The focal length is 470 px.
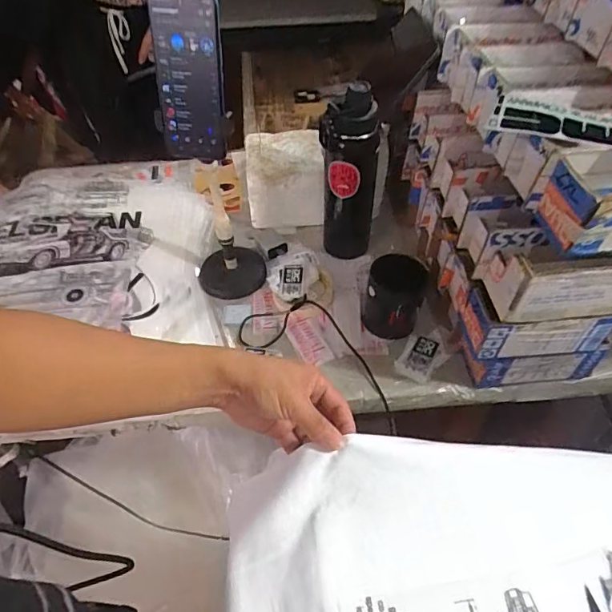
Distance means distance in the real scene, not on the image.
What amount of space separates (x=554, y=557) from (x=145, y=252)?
27.92 inches

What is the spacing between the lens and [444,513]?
401 millimetres

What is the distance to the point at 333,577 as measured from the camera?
0.38 metres

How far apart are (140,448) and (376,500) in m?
0.68

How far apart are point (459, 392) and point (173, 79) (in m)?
0.53

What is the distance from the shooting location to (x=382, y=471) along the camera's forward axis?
41.5cm

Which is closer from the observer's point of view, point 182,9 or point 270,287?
point 182,9

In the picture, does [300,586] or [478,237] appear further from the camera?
[478,237]

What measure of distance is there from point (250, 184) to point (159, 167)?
312mm

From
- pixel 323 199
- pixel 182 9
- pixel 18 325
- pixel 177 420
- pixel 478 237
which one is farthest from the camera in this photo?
pixel 323 199

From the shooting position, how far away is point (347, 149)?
670 millimetres

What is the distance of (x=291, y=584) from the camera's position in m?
0.38

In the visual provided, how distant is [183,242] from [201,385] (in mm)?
507

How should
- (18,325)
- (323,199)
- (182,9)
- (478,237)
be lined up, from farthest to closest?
(323,199) > (478,237) > (182,9) > (18,325)

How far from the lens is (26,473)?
2.761ft

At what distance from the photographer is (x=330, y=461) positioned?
16.61 inches

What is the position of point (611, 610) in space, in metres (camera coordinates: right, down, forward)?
(0.232, 0.231, 0.359)

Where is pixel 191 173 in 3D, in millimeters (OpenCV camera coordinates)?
(-242, -281, 1003)

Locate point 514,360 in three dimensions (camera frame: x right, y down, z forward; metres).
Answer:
(0.256, 0.067, 0.580)

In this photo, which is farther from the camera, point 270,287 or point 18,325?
point 270,287

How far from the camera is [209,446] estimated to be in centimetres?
88.0

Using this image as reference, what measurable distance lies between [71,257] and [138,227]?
0.406ft

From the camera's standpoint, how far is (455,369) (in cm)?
68.2
